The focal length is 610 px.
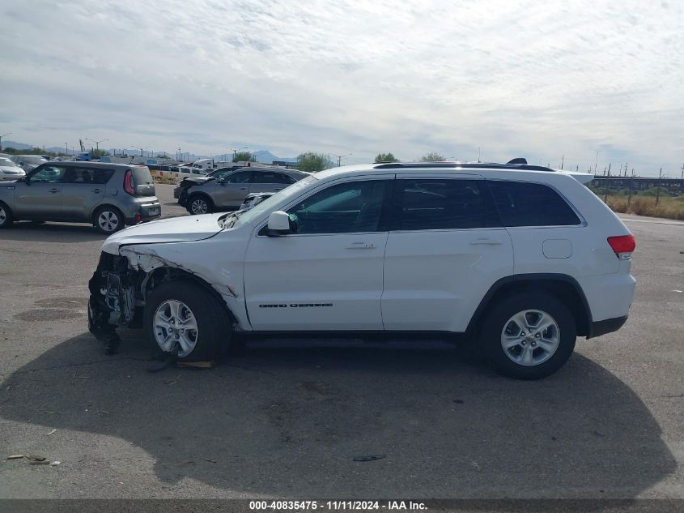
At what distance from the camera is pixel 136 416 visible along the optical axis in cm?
462

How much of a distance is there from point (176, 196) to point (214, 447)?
2001 cm

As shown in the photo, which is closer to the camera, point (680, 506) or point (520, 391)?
point (680, 506)

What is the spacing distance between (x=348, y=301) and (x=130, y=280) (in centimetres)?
212

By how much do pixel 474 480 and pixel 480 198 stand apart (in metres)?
2.62

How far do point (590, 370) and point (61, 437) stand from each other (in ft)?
15.1

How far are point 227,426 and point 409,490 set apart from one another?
148cm

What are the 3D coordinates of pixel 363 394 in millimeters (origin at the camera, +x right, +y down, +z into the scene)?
(177, 1156, 5164)

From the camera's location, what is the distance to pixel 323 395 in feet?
16.7

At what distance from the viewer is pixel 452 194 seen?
558 cm

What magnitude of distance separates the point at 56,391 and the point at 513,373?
3.90 m

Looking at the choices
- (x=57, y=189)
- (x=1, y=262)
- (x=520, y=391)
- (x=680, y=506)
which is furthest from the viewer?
(x=57, y=189)

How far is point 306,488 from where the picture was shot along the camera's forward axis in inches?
146

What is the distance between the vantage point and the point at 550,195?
5.59 m

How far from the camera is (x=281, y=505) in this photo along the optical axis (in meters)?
3.53

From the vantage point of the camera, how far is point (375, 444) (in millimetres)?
4277

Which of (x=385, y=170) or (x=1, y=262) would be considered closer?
(x=385, y=170)

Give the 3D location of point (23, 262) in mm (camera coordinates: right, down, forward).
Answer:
(-5480, 111, 10562)

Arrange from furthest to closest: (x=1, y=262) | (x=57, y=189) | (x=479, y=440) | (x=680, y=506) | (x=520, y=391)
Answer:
(x=57, y=189) → (x=1, y=262) → (x=520, y=391) → (x=479, y=440) → (x=680, y=506)

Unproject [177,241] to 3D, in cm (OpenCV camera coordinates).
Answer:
(-149, -14, 557)

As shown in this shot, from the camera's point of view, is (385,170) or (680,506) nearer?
(680,506)

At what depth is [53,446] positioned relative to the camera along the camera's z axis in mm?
4121

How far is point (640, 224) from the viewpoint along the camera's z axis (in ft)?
80.5
